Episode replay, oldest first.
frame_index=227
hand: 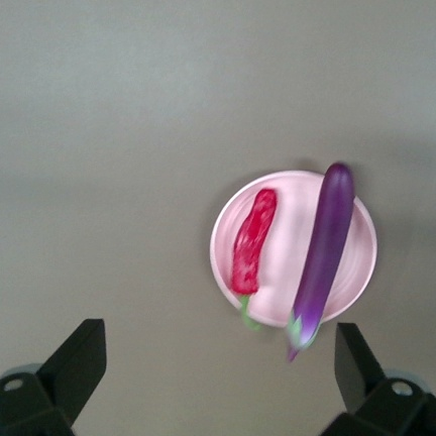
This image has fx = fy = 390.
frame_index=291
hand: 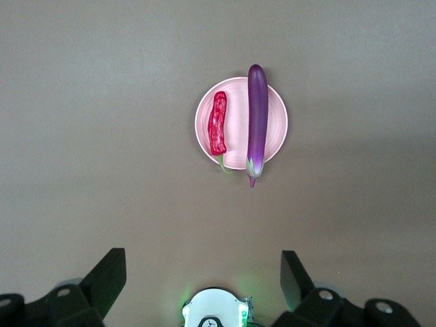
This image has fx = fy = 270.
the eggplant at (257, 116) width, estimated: 0.037 meters.
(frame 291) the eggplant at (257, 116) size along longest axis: 0.226 meters.
